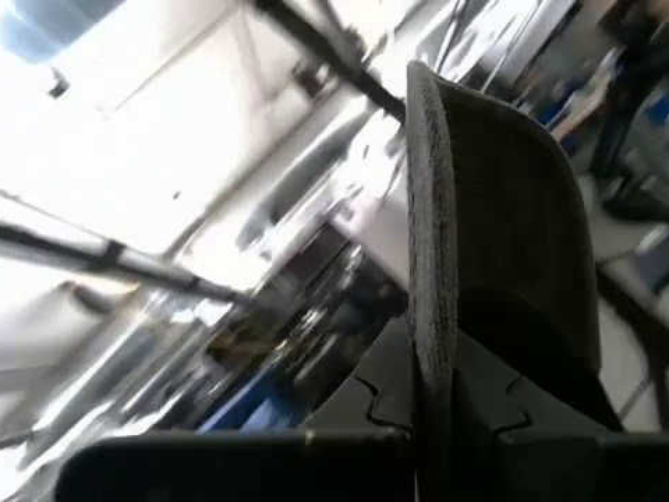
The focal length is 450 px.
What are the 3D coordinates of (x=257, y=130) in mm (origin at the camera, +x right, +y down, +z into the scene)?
(-681, -1076, 4125)

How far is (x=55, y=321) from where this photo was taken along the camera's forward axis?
12.239 ft

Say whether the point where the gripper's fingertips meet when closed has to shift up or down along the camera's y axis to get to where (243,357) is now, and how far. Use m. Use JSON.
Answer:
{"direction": "down", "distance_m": 0.986}

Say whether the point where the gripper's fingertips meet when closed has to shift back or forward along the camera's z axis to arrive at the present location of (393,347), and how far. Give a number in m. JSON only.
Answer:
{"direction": "back", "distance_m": 0.022}

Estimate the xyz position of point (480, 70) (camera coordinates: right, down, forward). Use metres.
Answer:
(1.506, -1.863, 4.546)

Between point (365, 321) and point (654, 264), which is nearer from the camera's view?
point (654, 264)

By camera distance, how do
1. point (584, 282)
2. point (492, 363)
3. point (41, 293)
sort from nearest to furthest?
point (492, 363) → point (584, 282) → point (41, 293)

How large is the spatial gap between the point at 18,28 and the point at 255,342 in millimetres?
3236

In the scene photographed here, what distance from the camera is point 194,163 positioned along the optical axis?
12.116ft

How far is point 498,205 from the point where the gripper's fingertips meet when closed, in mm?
62

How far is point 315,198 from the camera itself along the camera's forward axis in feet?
16.550

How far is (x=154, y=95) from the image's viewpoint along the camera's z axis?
2.869 metres

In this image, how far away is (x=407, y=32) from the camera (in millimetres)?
4544

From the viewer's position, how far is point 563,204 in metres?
0.147

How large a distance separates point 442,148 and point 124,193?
3.492 metres

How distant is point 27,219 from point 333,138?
3575 millimetres

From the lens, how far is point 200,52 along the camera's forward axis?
2929mm

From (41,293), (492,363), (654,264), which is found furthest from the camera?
(41,293)

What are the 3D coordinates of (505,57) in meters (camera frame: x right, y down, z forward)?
(1.736, -1.963, 4.448)

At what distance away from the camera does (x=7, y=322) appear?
3.310m

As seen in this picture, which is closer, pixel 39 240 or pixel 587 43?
pixel 39 240

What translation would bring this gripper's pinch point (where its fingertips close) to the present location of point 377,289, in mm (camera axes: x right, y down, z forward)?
(407, 360, 4340)

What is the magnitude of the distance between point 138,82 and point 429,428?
3045 millimetres

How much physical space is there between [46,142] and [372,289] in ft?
9.457

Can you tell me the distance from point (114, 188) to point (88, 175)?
27.4cm

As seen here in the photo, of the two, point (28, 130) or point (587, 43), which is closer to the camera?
point (28, 130)

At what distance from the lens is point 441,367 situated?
77mm
